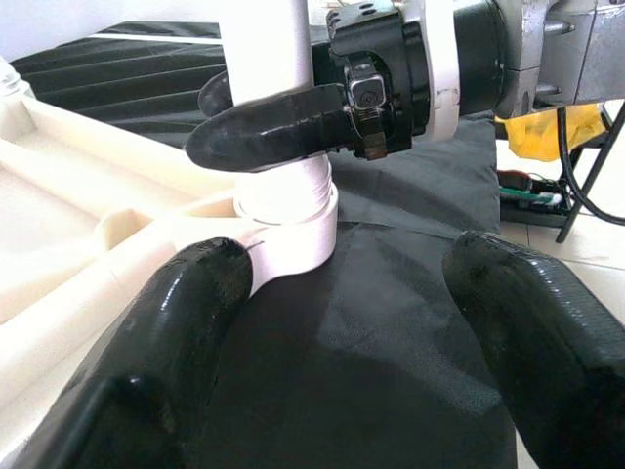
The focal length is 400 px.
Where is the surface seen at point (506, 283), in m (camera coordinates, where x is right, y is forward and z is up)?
(0.036, 0.074, -0.009)

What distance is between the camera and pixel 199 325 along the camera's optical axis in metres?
0.069

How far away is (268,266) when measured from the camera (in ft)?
0.683

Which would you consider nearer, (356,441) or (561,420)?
(561,420)

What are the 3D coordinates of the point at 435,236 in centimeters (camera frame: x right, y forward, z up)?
(7.2, 24.0, -0.1)

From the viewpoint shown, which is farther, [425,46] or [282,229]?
[282,229]

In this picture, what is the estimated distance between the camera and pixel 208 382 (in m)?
0.071

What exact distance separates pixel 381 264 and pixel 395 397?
3.19 inches

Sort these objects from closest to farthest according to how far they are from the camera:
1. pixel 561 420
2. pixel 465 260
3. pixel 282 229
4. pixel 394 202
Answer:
pixel 561 420
pixel 465 260
pixel 282 229
pixel 394 202

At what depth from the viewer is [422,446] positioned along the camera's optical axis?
0.463 feet

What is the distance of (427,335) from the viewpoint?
0.590 ft

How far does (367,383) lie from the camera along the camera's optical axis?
0.541 ft

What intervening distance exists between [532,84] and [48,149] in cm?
36.7

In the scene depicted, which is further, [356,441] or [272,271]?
[272,271]

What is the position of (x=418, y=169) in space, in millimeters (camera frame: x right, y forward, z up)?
(79, 304, 50)

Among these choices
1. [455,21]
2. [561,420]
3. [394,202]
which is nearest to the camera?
[561,420]

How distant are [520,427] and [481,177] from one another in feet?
0.828

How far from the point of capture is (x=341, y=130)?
14.7cm

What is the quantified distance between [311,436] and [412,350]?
0.057 metres

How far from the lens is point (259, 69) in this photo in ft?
0.472

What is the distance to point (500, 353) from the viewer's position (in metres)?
0.075

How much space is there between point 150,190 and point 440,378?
21.9 cm
